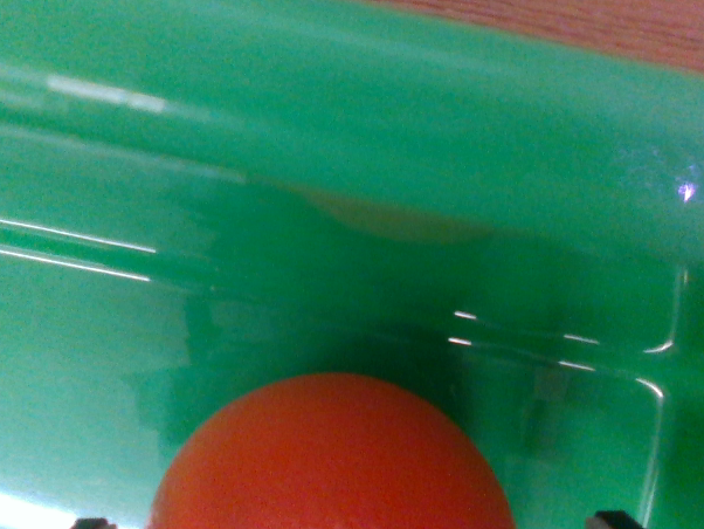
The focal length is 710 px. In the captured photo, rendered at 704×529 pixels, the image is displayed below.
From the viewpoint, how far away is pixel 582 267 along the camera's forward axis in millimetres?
173

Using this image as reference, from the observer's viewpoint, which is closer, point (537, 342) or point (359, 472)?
point (359, 472)

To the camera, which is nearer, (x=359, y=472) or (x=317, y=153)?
(x=359, y=472)

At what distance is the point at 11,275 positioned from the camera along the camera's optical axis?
0.550 feet

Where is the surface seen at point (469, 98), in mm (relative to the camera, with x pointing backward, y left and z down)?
(-172, -28, -40)

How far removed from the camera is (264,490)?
0.376 feet

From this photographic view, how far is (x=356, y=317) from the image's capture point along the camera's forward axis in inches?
6.75

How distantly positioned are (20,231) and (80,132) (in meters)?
0.027

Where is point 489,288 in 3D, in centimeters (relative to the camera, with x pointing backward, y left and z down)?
(-17.3, -3.3, 0.6)

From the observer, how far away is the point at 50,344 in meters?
0.169

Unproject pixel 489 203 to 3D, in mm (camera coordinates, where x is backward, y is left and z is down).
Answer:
(-173, -33, -15)

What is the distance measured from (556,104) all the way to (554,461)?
0.086 metres

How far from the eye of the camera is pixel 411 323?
172 mm

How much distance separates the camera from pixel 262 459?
4.68 inches

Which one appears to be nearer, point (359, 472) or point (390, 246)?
point (359, 472)

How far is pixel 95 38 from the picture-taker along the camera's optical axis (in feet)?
0.550

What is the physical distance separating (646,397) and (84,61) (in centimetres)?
15.5

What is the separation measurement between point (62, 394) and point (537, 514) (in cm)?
11.7

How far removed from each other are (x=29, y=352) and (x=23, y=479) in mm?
30

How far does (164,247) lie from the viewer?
169 millimetres

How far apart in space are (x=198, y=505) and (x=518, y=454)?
0.087 meters
